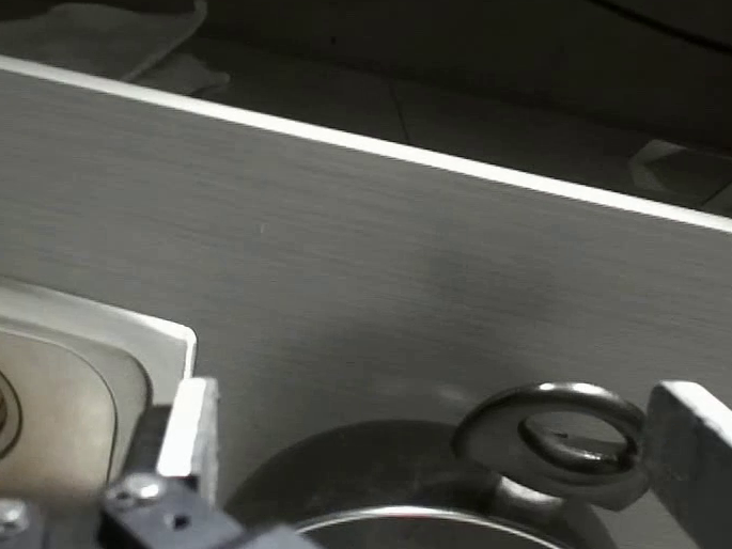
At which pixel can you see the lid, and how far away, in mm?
(426, 546), 339 mm

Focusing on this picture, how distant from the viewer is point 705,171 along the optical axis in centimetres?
81.5

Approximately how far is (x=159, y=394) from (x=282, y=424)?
0.247ft

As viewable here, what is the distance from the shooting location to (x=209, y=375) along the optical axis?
0.443 meters

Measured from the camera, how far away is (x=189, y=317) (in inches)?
16.94

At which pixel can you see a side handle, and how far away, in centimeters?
(557, 437), 33.9 centimeters

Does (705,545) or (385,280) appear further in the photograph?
(385,280)

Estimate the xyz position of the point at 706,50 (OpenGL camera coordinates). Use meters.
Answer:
(0.455, 0.300, -1.137)

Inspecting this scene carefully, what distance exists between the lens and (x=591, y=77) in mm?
1151

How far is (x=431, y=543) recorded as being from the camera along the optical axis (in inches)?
13.37

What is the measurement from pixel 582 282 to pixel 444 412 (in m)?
0.104

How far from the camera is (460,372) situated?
1.441 feet

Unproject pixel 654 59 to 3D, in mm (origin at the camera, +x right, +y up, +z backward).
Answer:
(389, 292, -1141)

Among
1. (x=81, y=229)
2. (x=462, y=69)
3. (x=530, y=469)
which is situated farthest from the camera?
(x=462, y=69)

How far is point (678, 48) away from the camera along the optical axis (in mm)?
1136

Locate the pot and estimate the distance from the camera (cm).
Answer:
(364, 463), 39.5 cm

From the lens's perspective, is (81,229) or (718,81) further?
(718,81)

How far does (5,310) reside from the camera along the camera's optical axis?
0.414 meters

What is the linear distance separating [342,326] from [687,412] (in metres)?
0.290
